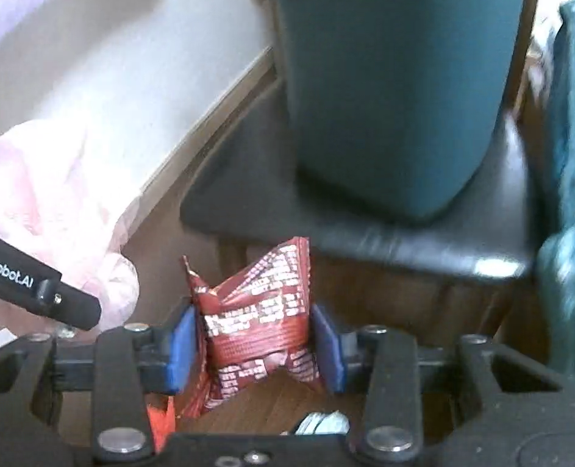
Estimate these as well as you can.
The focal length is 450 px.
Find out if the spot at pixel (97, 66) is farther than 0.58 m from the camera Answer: yes
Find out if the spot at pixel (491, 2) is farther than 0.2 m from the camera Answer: yes
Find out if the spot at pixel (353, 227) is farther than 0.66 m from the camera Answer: no
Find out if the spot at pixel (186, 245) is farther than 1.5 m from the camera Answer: no
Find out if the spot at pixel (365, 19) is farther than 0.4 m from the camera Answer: no
